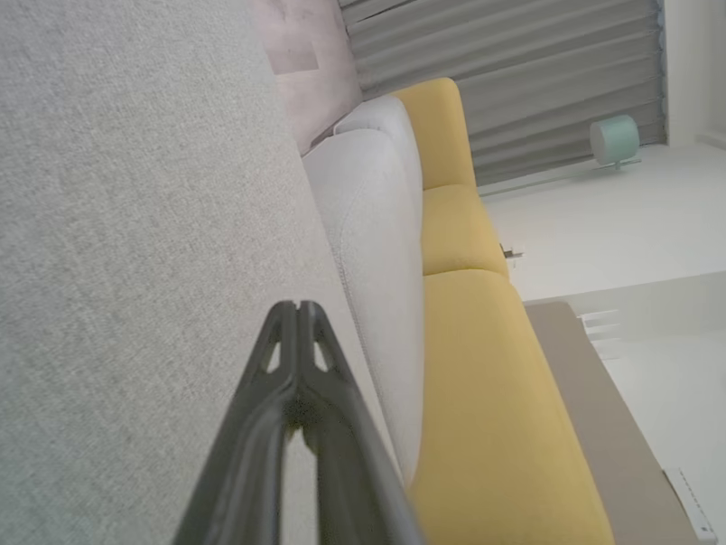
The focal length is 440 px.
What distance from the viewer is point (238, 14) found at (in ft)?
1.111

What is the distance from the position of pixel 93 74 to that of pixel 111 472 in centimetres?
15.0

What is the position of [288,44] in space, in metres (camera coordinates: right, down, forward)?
(-0.299, -0.914, 1.756)

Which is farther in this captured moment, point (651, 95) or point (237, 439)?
point (651, 95)

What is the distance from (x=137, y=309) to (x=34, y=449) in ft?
0.196

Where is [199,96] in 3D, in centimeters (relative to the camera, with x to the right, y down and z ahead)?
(-9.1, -9.9, 23.7)

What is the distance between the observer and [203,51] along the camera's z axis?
256 mm

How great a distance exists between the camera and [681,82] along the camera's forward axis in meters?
3.326

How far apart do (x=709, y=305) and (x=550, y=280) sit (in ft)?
1.926

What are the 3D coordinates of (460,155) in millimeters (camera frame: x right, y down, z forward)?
(590, -723, 2854)

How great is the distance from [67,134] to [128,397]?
96mm

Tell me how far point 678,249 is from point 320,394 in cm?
248.3

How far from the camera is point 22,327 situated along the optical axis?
114mm

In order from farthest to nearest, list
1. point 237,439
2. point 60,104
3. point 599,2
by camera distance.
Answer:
1. point 599,2
2. point 60,104
3. point 237,439

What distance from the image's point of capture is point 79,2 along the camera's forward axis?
6.39 inches

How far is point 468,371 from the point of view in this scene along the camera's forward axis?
3.956 ft

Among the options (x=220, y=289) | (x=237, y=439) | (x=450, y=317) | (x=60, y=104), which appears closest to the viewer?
(x=237, y=439)

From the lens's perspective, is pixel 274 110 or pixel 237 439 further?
pixel 274 110

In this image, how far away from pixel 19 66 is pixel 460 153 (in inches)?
113.42

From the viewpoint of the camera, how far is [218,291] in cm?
21.1

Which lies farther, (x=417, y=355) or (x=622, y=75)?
(x=622, y=75)

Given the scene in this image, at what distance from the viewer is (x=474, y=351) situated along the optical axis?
1.284m

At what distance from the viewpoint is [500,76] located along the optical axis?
3465 mm
